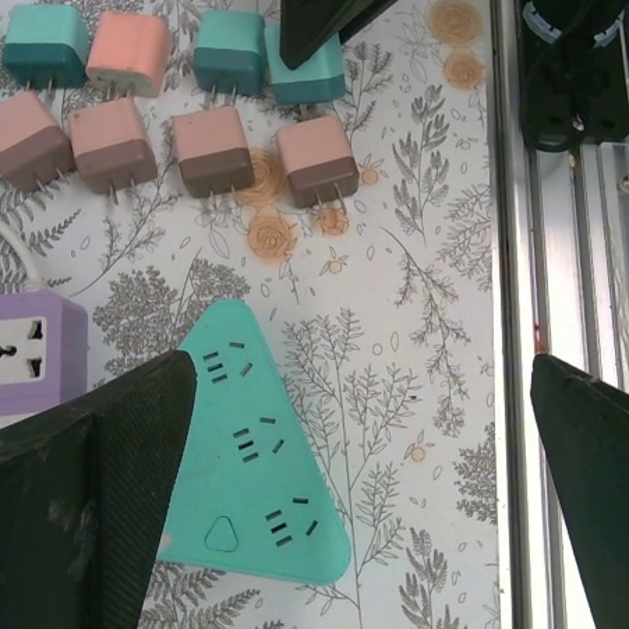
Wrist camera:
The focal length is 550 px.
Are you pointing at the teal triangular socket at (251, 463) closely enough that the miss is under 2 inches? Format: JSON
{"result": false}
